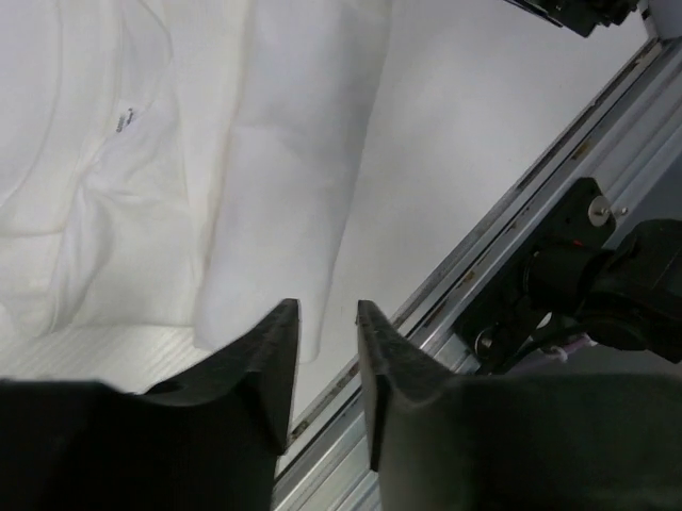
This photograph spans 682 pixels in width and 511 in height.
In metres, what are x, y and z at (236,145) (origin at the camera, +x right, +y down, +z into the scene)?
(-0.063, -0.068, 0.243)

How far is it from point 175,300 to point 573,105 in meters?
0.376

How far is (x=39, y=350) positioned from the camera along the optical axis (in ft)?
0.776

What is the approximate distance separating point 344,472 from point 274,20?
0.332 metres

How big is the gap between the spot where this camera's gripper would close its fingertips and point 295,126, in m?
0.135

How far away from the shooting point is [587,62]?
375 millimetres

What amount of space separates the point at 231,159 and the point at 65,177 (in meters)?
0.089

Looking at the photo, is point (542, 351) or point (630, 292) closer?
point (630, 292)

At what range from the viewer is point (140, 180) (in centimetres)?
23.9

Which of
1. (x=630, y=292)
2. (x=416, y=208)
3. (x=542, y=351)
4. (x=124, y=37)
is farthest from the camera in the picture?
(x=542, y=351)

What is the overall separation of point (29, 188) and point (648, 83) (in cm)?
53.3

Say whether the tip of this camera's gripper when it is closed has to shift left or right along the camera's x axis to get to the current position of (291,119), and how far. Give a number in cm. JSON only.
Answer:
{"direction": "left", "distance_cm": 2.5}

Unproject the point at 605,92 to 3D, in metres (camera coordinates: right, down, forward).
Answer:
(0.252, -0.163, 0.397)

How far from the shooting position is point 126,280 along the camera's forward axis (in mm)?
244

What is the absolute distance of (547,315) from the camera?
39.5cm

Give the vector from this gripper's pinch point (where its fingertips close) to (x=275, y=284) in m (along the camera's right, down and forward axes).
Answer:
(-0.035, -0.002, 0.099)

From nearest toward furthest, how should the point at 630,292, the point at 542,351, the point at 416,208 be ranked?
1. the point at 630,292
2. the point at 416,208
3. the point at 542,351

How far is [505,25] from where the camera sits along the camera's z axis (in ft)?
1.082

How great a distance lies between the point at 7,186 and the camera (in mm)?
215

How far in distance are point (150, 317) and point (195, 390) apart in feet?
0.677

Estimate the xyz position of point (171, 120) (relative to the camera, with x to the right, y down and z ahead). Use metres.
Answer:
(-0.101, -0.082, 0.242)

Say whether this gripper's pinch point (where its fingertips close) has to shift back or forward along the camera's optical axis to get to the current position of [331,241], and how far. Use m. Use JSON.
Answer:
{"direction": "forward", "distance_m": 0.109}

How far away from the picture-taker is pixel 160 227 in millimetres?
245

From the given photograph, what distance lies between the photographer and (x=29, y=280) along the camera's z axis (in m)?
0.226

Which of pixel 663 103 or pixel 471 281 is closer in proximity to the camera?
pixel 471 281

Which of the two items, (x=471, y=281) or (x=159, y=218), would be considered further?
(x=471, y=281)
